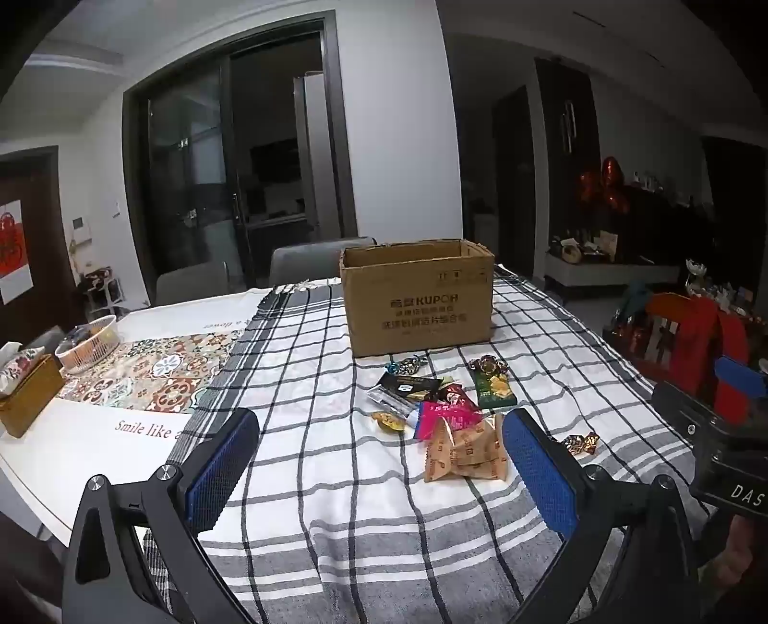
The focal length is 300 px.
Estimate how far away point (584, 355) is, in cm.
40.3
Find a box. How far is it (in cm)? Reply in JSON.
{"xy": [427, 293], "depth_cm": 43.0}
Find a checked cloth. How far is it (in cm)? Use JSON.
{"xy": [331, 527], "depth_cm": 21.9}
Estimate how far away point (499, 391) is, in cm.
35.2
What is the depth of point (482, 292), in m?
0.44
